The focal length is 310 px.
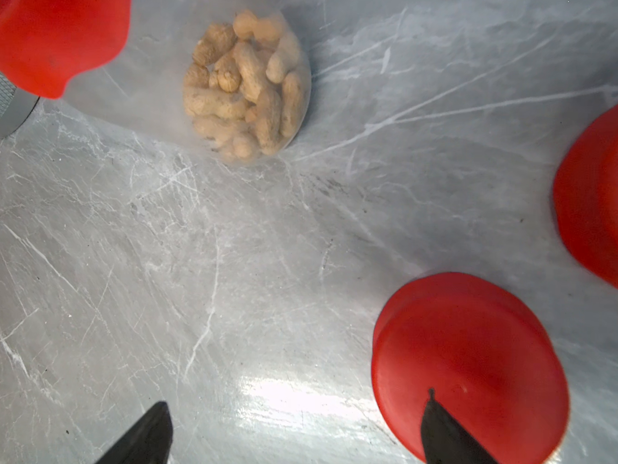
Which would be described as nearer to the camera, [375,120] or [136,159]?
[375,120]

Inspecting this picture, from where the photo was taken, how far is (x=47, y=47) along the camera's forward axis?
70 mm

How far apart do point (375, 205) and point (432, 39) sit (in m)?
0.07

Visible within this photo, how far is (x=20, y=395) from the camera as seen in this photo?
275 millimetres

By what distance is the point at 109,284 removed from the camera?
229mm

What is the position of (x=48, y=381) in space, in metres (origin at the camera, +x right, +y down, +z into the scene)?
(-0.229, 0.122, 0.258)

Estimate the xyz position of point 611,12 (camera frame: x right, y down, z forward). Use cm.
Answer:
(11.5, -7.7, 12.4)

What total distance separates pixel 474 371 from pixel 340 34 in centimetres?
15.8

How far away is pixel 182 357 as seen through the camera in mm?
201

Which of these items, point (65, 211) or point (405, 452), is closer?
point (405, 452)

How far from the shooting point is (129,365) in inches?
8.65

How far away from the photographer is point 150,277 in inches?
8.39

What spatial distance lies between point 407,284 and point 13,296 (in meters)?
0.36

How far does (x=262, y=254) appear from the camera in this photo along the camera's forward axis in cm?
18.0

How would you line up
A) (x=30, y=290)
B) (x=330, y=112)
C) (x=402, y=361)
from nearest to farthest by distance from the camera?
(x=402, y=361) < (x=330, y=112) < (x=30, y=290)

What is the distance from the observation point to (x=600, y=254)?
111 millimetres

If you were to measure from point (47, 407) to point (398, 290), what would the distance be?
0.32m

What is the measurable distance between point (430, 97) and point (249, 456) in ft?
0.69

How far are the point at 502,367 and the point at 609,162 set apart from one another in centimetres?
7.0

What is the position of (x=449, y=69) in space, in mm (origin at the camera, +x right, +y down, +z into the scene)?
(63, -68, 145)

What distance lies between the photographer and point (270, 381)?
176 mm

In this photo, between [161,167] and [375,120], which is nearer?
[375,120]

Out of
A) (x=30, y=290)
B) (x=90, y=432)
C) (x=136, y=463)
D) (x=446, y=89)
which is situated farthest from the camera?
(x=30, y=290)
